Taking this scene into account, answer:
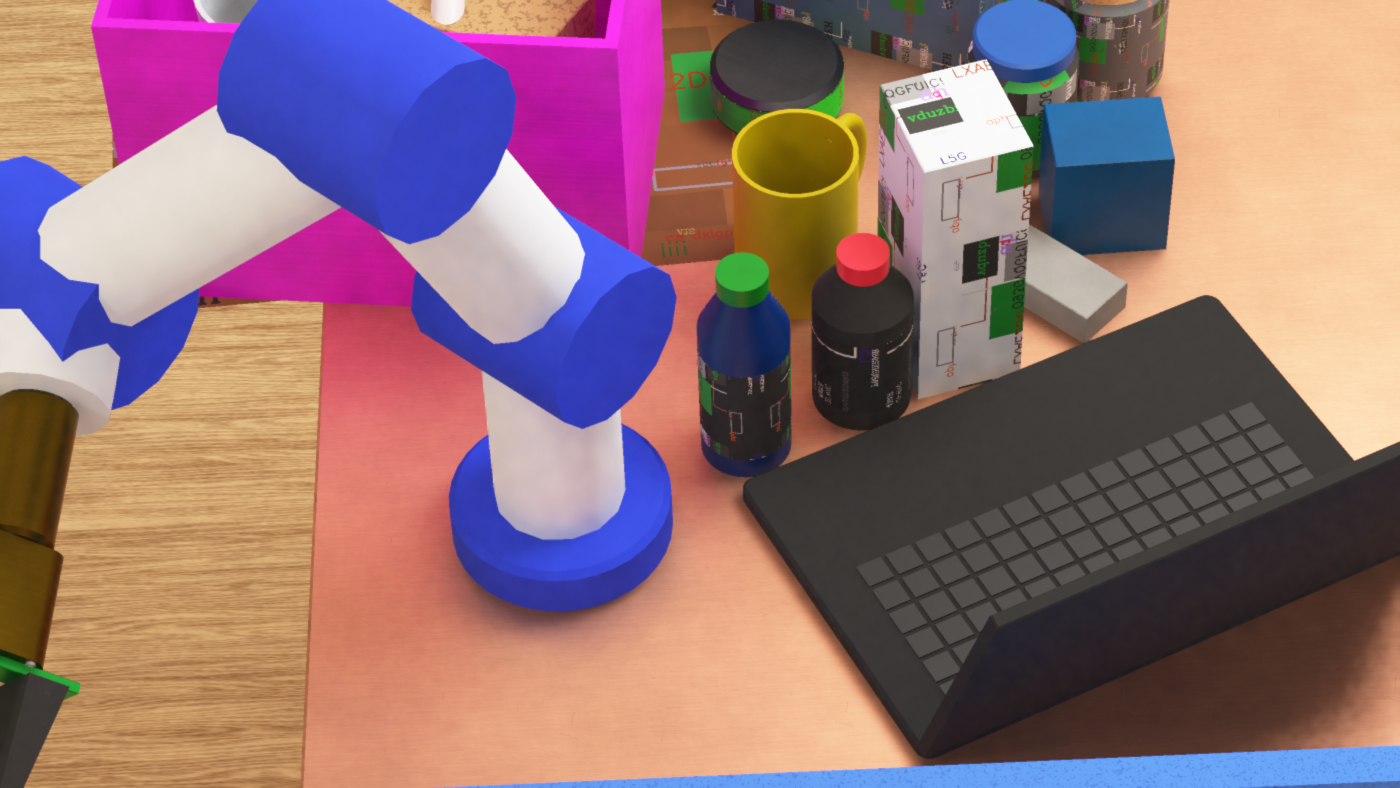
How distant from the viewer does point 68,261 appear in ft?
6.00

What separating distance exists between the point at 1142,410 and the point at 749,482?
0.23 metres

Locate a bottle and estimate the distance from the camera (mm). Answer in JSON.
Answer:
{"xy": [862, 336], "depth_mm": 2081}

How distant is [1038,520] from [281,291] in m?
0.49

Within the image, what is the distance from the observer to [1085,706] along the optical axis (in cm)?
200.3

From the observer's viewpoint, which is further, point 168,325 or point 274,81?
point 168,325

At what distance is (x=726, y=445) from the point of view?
210.3 cm

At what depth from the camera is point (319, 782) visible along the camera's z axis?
1982 mm

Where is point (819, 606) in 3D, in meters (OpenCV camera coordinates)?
(0.067, 0.119, 2.045)

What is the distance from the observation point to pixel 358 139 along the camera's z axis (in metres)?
1.68

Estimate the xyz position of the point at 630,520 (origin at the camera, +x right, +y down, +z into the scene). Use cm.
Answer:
(-3.9, 7.1, 205.5)

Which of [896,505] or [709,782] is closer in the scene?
[709,782]

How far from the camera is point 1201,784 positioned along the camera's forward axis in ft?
5.53

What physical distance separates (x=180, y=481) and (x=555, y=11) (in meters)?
1.00

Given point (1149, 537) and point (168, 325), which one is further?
point (1149, 537)

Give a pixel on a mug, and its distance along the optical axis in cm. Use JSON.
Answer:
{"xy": [797, 196], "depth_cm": 212.5}

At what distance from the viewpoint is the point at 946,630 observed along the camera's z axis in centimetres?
202.4

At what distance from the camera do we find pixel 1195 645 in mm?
2029

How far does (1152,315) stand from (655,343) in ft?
1.21
